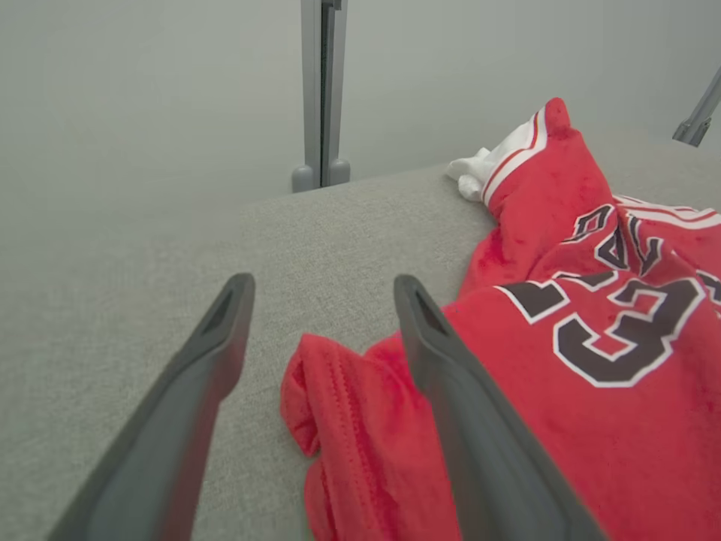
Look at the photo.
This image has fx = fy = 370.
<question>how far is the garment seen at (606, 390) from the surface at (277, 153) in real life
Use cm. Tell me briefly.</question>
<answer>My estimate is 54.0 cm.</answer>
<question>which is nearer, the surface at (483, 301) or the surface at (693, 505)
Tell me briefly.</question>
<answer>The surface at (693, 505) is the nearer one.</answer>
<question>Which object lies further away from the lens, the surface at (615, 391) or the surface at (277, 153)? Tell me briefly.</question>
<answer>The more distant is the surface at (277, 153).</answer>
<question>Determine whether the garment seen at (606, 390) is positioned at a distance of less than 9 cm from the camera. True or false?</question>
<answer>false</answer>
<question>I'd like the distance from the camera to the surface at (144, 190). Use cm. Tell me briefly.</question>
<answer>Looks like 52.5 cm.</answer>
